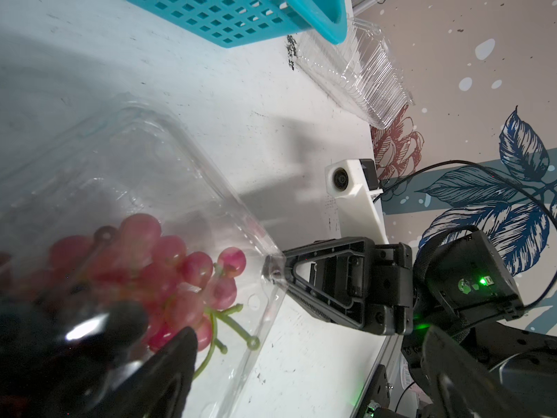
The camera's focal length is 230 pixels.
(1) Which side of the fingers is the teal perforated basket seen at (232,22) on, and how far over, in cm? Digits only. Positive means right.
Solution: -5.6
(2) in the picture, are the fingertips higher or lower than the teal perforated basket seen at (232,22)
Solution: Lower
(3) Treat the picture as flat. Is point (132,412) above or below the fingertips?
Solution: Below
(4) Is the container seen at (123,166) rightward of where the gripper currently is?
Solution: No
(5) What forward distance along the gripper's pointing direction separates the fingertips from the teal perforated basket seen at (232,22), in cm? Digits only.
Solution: 14.6
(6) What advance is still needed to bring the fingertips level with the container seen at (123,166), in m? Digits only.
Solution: 0.075
